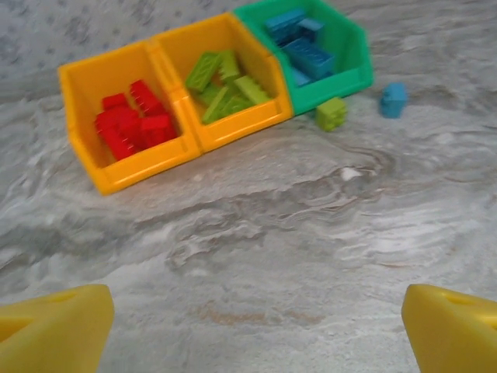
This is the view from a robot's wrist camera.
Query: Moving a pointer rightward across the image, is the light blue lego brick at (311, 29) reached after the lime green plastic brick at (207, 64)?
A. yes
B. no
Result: A. yes
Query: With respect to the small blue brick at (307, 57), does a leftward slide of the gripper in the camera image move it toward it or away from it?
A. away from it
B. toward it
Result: A. away from it
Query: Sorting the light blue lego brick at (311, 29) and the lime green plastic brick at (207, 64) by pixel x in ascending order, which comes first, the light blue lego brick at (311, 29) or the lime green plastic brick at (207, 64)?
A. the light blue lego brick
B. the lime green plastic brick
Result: B. the lime green plastic brick
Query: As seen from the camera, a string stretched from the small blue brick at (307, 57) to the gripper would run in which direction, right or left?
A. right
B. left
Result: B. left
